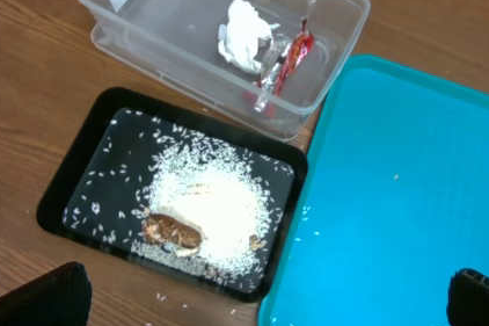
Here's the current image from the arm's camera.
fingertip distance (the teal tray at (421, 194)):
43.7 centimetres
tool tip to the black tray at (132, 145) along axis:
35.2 centimetres
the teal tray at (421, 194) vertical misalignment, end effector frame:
down by 19.2 centimetres
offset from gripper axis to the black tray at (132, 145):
left by 17.2 centimetres; down by 12.8 centimetres
